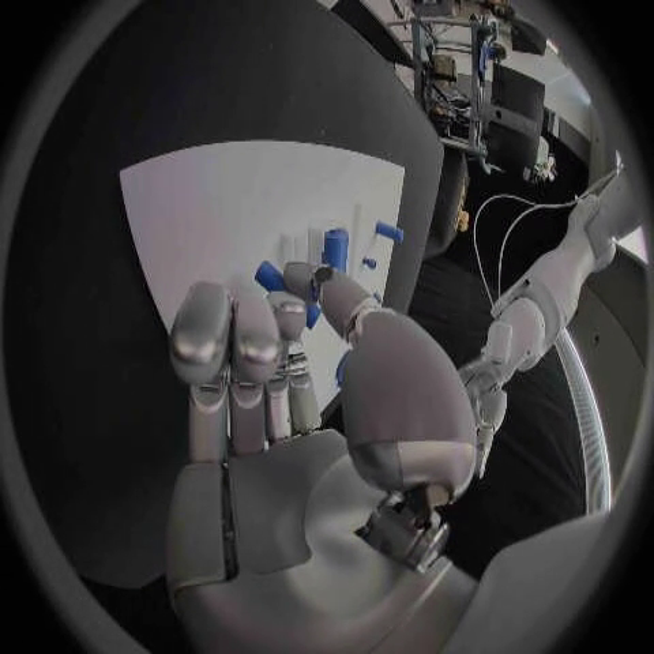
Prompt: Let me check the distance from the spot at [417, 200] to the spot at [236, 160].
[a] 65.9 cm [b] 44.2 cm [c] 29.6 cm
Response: [b] 44.2 cm

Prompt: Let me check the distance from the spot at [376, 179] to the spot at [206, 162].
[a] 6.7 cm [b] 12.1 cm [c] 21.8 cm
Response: [c] 21.8 cm

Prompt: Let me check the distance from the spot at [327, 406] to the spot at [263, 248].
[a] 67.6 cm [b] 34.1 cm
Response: [b] 34.1 cm

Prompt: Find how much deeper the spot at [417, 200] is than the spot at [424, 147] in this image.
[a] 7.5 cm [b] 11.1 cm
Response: [a] 7.5 cm

